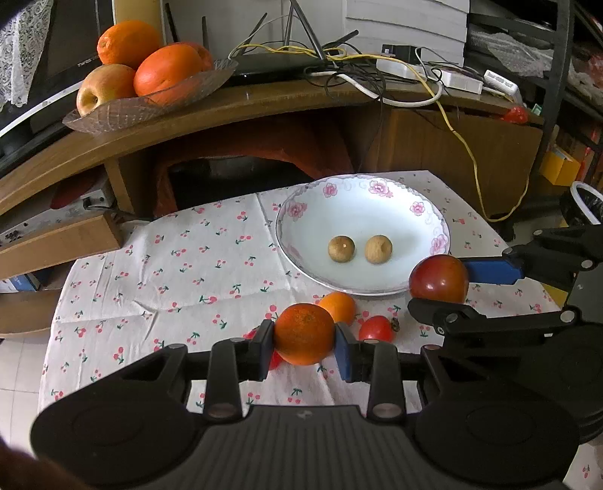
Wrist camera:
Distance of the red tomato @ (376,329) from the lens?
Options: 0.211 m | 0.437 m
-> 0.211 m
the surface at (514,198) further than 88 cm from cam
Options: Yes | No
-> No
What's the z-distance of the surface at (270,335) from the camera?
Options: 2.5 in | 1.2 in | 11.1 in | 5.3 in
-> 5.3 in
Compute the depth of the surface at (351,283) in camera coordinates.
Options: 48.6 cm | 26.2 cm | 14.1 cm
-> 26.2 cm
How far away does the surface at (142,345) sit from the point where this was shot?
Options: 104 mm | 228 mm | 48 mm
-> 228 mm
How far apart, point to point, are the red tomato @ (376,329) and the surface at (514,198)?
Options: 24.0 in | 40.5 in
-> 24.0 in
